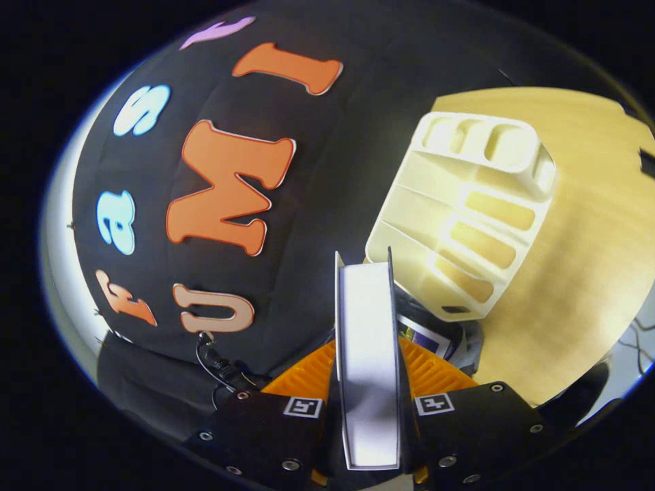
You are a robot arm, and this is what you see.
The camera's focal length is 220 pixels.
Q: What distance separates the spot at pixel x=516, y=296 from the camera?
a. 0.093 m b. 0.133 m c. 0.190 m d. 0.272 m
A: d
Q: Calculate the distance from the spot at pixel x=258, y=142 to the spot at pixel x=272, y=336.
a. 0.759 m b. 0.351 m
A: a
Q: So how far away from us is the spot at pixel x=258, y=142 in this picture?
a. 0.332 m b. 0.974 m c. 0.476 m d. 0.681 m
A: c
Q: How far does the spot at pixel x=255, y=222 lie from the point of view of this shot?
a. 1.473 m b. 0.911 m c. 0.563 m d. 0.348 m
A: c
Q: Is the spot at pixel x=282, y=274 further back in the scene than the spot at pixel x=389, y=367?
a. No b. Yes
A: b
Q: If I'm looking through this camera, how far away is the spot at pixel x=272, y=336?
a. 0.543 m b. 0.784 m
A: b
